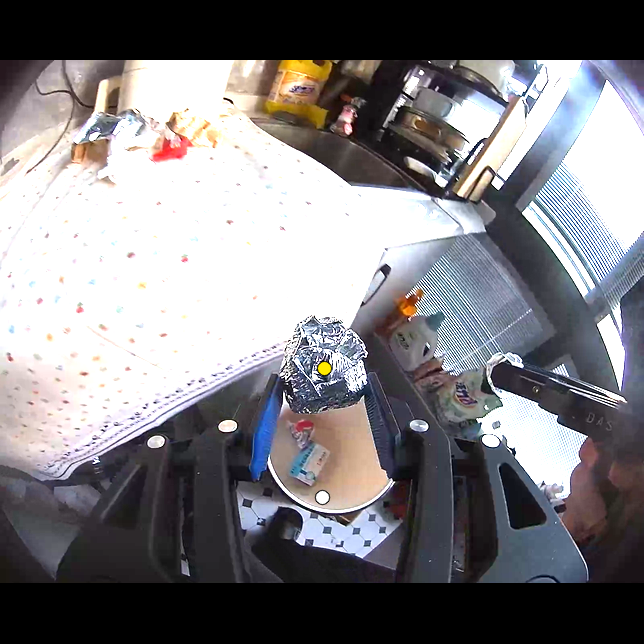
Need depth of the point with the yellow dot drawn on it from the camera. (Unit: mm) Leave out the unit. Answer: 109
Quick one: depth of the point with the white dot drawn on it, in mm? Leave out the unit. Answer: 384
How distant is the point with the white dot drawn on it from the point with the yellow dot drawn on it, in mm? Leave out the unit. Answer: 423
